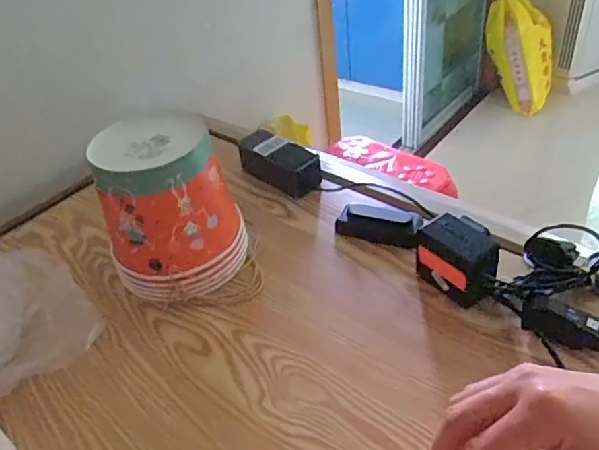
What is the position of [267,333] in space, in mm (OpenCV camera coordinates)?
(-34, 115, 568)

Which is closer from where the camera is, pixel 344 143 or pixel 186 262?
pixel 186 262

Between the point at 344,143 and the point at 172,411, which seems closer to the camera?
the point at 172,411

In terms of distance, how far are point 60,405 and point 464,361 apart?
39.7cm

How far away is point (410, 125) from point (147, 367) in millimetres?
1829

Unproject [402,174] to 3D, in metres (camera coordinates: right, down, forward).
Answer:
(0.205, -0.100, 1.063)

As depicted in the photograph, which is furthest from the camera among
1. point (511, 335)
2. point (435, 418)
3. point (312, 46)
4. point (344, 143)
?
point (312, 46)

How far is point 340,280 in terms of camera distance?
61.7cm

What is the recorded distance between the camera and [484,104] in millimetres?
2275

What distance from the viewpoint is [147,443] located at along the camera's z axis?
19.07 inches

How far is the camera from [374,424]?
0.479 meters

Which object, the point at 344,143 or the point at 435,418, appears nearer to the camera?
the point at 435,418

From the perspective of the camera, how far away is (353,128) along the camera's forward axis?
2.487 meters

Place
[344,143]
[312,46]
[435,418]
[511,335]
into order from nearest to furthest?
[435,418] < [511,335] < [344,143] < [312,46]

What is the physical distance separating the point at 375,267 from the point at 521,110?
6.226 feet

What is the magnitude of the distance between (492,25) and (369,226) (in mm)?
1669

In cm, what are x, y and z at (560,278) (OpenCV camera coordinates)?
(26.2, 5.4, 53.7)

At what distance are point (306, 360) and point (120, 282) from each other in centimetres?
26.3

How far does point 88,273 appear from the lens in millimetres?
680

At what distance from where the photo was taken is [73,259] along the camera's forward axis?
0.703m

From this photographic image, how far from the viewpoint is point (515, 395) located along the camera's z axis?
0.278 meters

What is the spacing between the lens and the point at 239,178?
0.801 m

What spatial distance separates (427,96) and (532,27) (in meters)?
0.450
